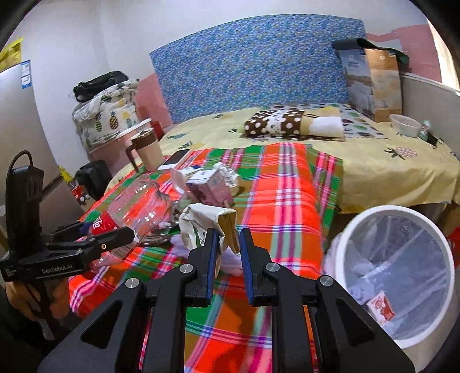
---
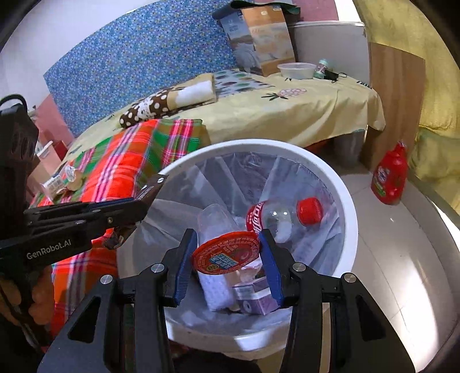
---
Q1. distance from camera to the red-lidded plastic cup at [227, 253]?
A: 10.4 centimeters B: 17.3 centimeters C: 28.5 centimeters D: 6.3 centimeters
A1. A

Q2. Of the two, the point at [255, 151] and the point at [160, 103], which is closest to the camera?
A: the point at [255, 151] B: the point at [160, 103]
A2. A

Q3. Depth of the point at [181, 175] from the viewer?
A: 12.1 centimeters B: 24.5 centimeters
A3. B

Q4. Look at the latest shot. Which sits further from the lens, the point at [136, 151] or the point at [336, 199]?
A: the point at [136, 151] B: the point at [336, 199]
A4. A

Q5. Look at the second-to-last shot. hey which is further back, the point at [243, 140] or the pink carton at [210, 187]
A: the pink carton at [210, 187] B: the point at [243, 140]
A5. B

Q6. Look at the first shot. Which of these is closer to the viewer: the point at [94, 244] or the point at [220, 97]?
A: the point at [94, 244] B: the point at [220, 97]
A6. A

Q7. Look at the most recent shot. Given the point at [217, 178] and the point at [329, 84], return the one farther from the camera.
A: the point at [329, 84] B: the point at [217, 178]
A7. A

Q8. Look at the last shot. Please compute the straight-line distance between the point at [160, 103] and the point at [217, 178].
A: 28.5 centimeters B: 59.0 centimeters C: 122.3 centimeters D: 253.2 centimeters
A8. B

